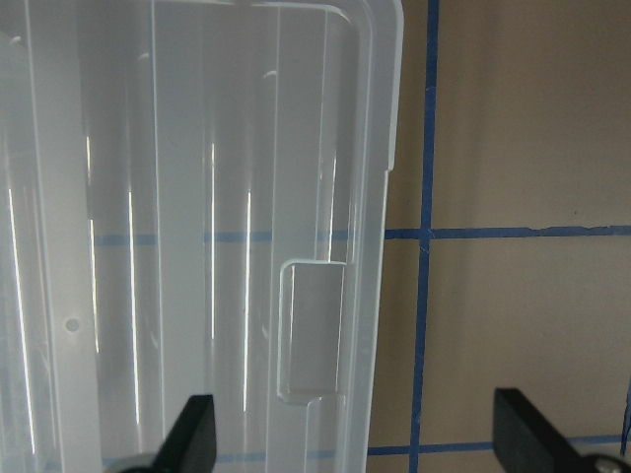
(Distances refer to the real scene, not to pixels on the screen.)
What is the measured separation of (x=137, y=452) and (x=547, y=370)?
441 mm

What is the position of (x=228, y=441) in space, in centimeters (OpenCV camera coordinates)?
(-9.8, 22.0, 47.9)

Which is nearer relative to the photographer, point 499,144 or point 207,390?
point 499,144

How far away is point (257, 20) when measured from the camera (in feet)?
1.299

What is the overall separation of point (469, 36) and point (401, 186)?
0.481ft

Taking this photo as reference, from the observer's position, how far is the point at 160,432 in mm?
470

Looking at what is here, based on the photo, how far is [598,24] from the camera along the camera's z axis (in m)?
0.415

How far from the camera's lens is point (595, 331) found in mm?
480

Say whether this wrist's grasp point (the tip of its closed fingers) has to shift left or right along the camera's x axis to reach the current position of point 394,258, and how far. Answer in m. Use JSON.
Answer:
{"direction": "right", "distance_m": 0.062}

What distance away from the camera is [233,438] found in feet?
1.570

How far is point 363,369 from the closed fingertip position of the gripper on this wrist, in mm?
132

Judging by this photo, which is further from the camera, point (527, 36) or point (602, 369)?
point (602, 369)

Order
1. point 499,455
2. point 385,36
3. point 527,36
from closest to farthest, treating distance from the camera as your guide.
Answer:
point 499,455 < point 385,36 < point 527,36

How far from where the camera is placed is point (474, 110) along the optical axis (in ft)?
1.393

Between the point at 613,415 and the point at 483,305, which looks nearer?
the point at 483,305

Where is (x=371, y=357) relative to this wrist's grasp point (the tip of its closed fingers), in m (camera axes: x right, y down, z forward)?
(0.019, 0.014, 0.114)

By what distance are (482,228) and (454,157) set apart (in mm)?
77

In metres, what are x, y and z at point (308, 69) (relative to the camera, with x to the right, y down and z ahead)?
(-0.012, -0.147, 0.407)

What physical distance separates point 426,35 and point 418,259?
8.18 inches

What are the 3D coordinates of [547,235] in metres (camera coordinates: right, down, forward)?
(0.226, 0.002, 0.454)

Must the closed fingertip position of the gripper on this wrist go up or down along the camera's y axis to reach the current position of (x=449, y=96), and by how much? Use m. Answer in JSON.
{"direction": "up", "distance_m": 0.187}

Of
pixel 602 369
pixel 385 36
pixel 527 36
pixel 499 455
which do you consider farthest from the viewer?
pixel 602 369

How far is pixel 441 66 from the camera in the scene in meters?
0.414

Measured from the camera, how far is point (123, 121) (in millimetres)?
405

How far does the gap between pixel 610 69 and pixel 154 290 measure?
480mm

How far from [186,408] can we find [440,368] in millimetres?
391

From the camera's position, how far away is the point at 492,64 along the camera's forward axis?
1.368ft
